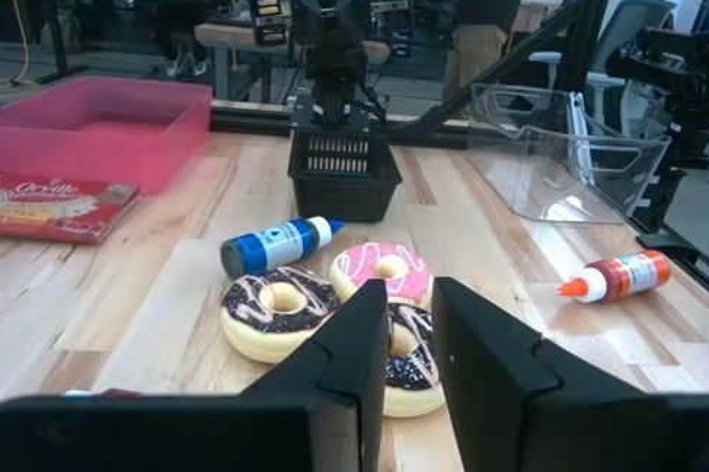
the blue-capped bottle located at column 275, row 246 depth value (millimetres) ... 385
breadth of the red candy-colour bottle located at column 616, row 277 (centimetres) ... 3
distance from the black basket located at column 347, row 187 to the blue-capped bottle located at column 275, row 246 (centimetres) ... 11
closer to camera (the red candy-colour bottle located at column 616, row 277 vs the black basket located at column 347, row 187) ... red candy-colour bottle
